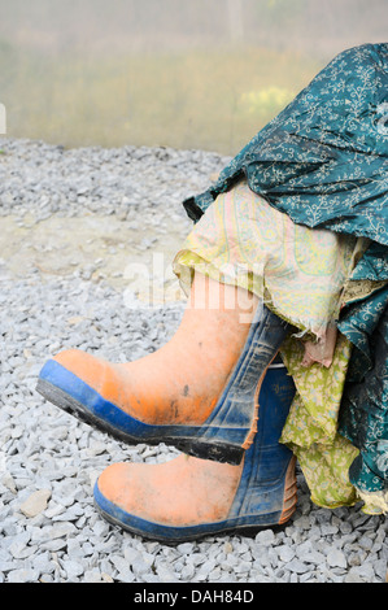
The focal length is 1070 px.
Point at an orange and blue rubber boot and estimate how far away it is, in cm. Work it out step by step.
Position in the image: (177, 386)
Edge pixels: (47, 399), (265, 370)
Span in the image = sqrt((265 - 47)^2 + (399 - 370)^2) = 220 px
True span: about 29.6 cm
Depth = focal length * true span / span in the image = 1070 * 29.6 / 220 = 144.0 cm
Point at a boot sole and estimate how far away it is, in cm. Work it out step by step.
Position in the image: (148, 439)
Edge pixels: (36, 390), (239, 462)
Span in the image = sqrt((239 - 36)^2 + (462 - 390)^2) = 215 px
True span: about 29.4 cm
Depth = focal length * true span / span in the image = 1070 * 29.4 / 215 = 146.3 cm
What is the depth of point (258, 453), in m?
1.616
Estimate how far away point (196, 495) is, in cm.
162.8
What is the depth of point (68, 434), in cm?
192.4
